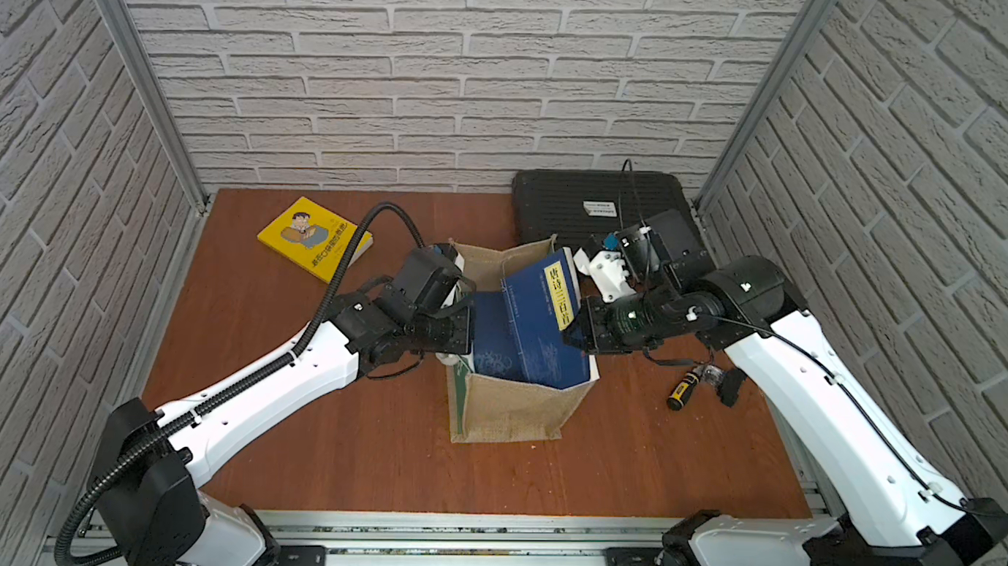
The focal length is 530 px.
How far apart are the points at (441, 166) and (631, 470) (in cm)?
71.5
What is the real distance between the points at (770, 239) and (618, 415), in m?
0.479
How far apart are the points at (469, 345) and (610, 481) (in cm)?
38.1
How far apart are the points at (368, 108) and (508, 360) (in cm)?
58.5
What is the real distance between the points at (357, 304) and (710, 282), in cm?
34.1
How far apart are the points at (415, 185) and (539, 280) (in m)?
0.557
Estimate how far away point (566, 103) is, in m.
1.077
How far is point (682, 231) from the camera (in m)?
0.539
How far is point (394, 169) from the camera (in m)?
1.214
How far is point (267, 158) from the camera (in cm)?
118.8
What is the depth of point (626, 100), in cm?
107.4
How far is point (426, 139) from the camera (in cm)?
114.7
